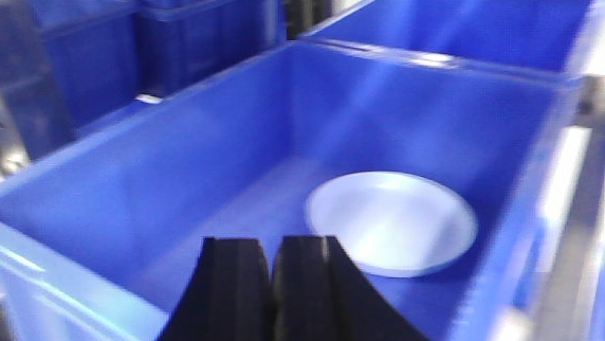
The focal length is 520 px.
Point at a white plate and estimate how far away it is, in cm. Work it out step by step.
Location: (401, 226)
Endpoints: (309, 224), (476, 224)
Size in the image = 476 - 309 = 167 px
Actual size ~ 18.1 cm
Distance from the camera = focal length * actual size / size in the image = 520 * 18.1 / 167 = 56.4 cm
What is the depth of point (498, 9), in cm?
99.4
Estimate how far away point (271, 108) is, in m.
0.684
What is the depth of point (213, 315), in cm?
8.8
